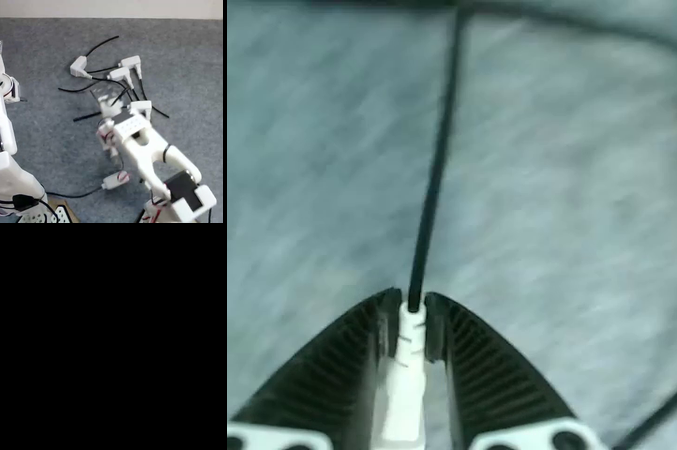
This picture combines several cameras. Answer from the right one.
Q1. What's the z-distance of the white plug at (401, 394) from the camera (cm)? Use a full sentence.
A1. The white plug at (401, 394) sits 12.4 centimetres from the camera.

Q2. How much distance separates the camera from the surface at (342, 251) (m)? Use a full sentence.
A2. The surface at (342, 251) has a depth from the camera of 0.128 metres.

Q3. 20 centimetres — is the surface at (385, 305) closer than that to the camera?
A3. Yep

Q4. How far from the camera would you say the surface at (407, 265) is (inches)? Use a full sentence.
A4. Relative to the camera, the surface at (407, 265) sits at a depth of 5.1 inches.

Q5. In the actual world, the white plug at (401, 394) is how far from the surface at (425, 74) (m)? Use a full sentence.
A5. The distance of the white plug at (401, 394) from the surface at (425, 74) is about 0.091 metres.

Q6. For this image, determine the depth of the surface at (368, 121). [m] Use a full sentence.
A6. The surface at (368, 121) is at a depth of 0.116 metres.

